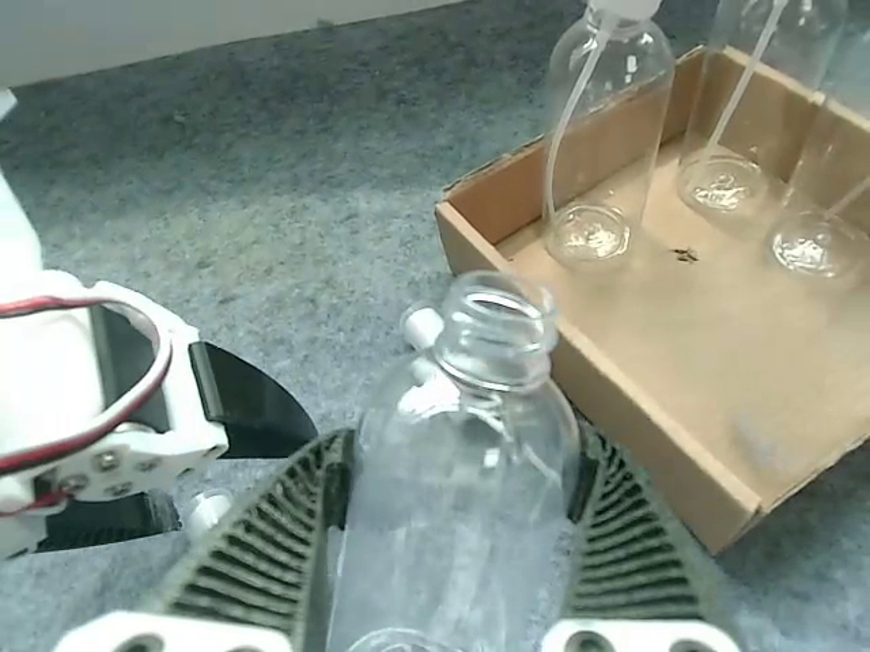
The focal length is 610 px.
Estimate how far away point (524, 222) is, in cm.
27.6
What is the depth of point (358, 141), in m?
0.328
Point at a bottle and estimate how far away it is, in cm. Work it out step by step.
Location: (612, 57)
Opposite edges: (548, 131), (660, 136)
Apparent size = sqrt((660 - 548)^2 + (136 - 131)^2) = 112 px
Real size: about 3.9 cm
Distance = focal length * real size / apparent size = 610 * 3.9 / 112 = 21.2 cm
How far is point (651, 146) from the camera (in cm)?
21.9
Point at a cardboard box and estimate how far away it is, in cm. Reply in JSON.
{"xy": [723, 366], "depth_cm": 22.9}
